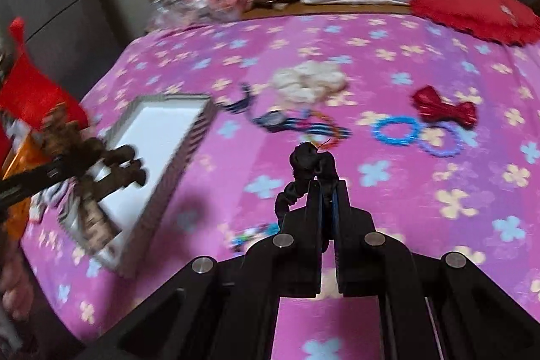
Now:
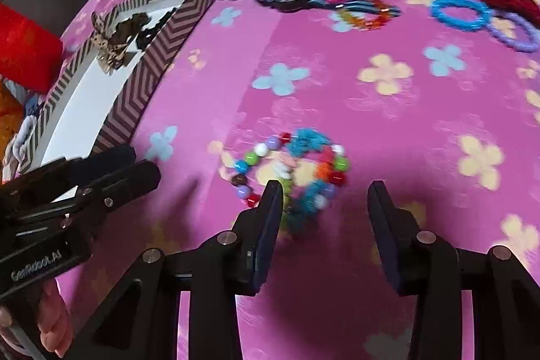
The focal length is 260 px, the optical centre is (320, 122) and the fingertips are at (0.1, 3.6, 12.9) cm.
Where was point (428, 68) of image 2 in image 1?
[360, 181]
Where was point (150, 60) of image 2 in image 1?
[175, 163]
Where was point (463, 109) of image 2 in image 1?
[380, 210]
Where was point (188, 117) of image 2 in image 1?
[204, 205]
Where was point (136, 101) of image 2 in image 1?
[167, 189]
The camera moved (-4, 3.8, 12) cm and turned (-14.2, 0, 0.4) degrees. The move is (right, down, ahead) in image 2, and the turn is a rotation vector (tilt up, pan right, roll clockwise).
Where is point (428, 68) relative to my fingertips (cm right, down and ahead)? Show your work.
Same point in image 1: (360, 181)
Lens distortion: too large to triangulate
Depth by eye ≈ 19.8 cm
Right of the camera ≈ 8.9 cm
Down from the camera ≈ -4.4 cm
Offset = (right, down, depth) − fingertips = (8.9, -4.4, 19.8) − (0.1, 3.6, 12.9) = (8.8, -8.0, 6.9) cm
Would closing now pinch that exact spot? no
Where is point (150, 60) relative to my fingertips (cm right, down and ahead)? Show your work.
Same point in image 1: (175, 163)
Lens distortion: too large to triangulate
Depth by eye ≈ 21.4 cm
Right of the camera ≈ -17.1 cm
Down from the camera ≈ -6.2 cm
Offset = (right, down, depth) − fingertips = (-17.1, -6.2, 21.4) − (0.1, 3.6, 12.9) = (-17.2, -9.8, 8.5) cm
Would closing now pinch that exact spot? no
